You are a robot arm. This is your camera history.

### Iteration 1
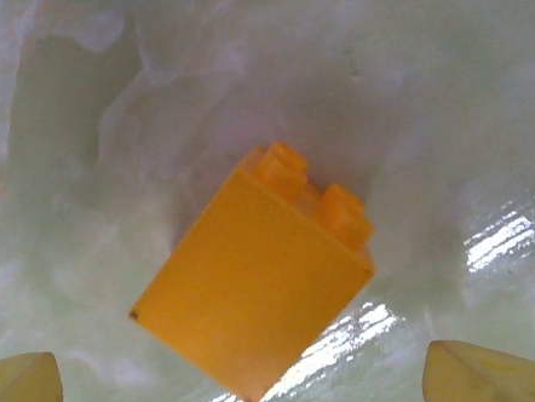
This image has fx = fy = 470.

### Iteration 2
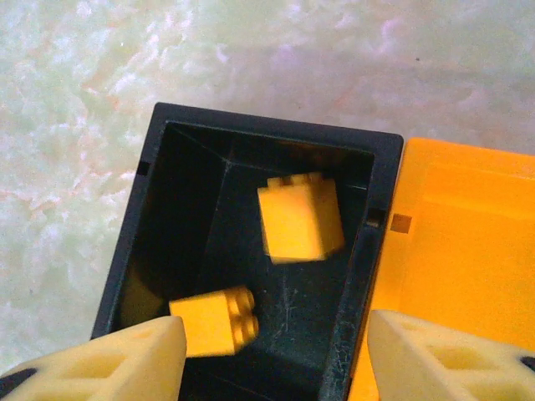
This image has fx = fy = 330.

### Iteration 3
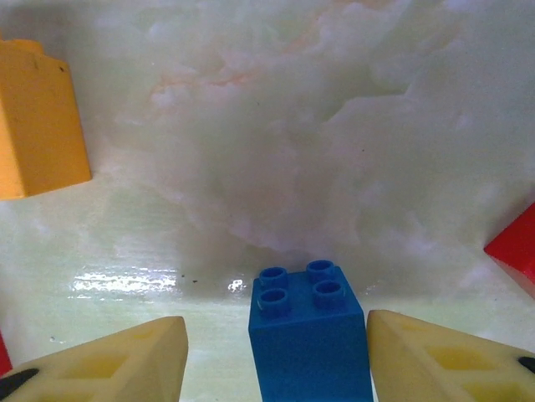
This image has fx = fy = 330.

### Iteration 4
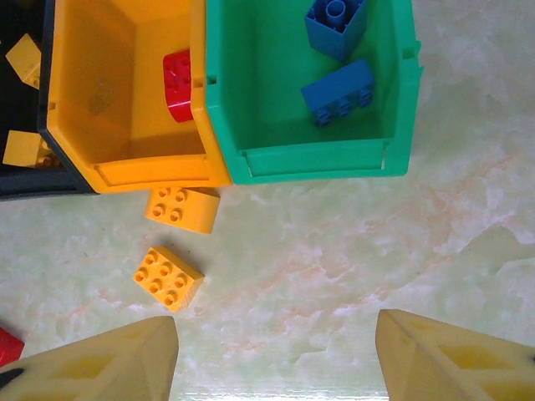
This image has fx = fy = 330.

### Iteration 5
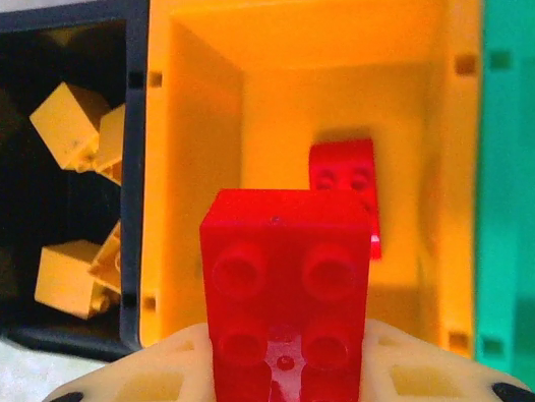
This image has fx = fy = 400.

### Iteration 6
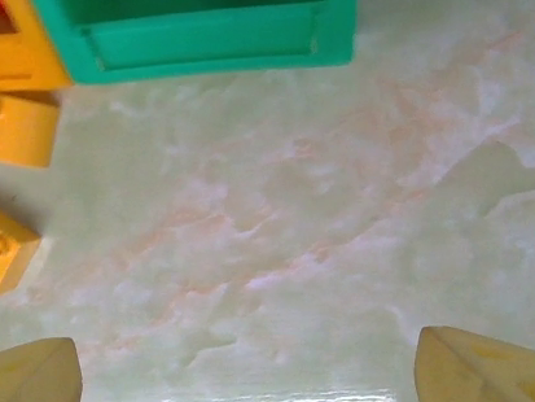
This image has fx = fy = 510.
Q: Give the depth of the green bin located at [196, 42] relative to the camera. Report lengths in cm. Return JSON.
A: {"value_cm": 19.7}
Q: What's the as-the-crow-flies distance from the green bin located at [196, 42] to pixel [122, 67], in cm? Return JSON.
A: {"value_cm": 3.5}
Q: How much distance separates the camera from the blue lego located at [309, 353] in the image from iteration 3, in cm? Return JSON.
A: {"value_cm": 8.6}
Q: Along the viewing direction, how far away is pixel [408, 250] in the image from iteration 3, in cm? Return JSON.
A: {"value_cm": 11.6}
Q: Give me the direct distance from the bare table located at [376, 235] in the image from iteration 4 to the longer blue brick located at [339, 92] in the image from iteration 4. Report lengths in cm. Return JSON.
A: {"value_cm": 10.6}
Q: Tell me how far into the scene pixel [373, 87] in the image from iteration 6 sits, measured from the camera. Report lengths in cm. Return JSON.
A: {"value_cm": 23.0}
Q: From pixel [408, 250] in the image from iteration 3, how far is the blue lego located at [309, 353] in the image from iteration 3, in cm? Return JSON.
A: {"value_cm": 5.4}
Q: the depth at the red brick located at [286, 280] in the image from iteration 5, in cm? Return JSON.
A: {"value_cm": 7.4}
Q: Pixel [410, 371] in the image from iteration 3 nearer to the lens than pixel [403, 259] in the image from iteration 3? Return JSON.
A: {"value": true}
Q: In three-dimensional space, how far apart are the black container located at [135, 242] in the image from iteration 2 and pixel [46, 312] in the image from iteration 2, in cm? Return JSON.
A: {"value_cm": 17.1}
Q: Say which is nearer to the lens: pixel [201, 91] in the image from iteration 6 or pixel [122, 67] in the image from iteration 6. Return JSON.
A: {"value": "pixel [122, 67] in the image from iteration 6"}
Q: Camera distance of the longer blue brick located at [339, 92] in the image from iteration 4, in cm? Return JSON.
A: {"value_cm": 22.3}
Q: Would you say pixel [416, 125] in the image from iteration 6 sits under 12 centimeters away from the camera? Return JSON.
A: {"value": false}
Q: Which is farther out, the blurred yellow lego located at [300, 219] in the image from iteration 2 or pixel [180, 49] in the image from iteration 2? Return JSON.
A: {"value": "pixel [180, 49] in the image from iteration 2"}
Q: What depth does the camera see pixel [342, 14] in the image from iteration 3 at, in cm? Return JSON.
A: {"value_cm": 10.1}
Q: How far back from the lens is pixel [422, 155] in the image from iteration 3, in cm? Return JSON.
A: {"value_cm": 10.9}
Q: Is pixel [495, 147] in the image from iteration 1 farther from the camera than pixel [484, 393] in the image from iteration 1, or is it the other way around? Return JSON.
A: {"value": "pixel [495, 147] in the image from iteration 1"}
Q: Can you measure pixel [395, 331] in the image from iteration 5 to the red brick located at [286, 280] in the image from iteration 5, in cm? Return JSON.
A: {"value_cm": 2.9}
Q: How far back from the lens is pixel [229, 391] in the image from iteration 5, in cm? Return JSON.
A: {"value_cm": 8.0}
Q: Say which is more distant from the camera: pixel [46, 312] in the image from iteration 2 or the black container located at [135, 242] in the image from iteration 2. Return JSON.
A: {"value": "pixel [46, 312] in the image from iteration 2"}
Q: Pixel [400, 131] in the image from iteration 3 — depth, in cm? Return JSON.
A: {"value_cm": 10.8}
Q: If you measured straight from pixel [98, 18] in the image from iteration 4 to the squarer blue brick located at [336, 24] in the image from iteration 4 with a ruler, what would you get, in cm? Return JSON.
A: {"value_cm": 19.3}
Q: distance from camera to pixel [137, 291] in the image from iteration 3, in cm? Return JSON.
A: {"value_cm": 12.0}
